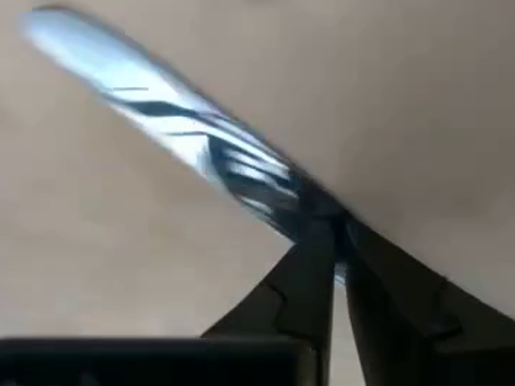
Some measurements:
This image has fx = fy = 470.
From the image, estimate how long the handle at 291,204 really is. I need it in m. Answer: about 0.088 meters
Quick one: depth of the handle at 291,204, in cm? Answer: about 11.3 centimeters
